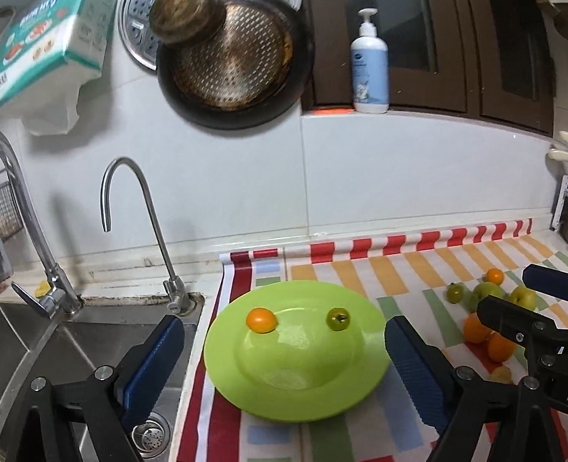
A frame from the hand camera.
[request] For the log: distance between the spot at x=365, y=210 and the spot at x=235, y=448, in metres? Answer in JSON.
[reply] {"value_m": 0.404}
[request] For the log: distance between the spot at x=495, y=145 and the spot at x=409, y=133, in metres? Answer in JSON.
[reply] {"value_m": 0.220}
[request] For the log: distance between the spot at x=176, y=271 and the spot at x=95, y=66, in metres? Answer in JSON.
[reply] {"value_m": 0.389}
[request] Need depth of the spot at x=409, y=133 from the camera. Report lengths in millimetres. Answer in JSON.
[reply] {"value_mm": 391}
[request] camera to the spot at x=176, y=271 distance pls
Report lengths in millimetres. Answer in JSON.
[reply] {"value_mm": 466}
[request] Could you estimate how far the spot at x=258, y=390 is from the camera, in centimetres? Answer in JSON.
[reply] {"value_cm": 23.7}
